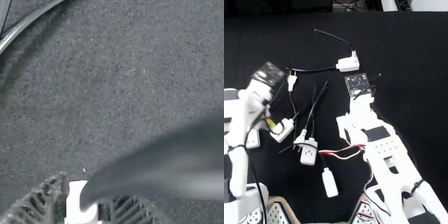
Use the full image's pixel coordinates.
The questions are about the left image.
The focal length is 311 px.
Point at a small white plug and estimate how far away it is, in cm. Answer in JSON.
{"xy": [81, 221], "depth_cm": 11.7}
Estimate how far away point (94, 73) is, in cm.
17.0
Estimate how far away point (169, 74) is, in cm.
16.7
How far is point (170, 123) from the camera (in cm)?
16.5
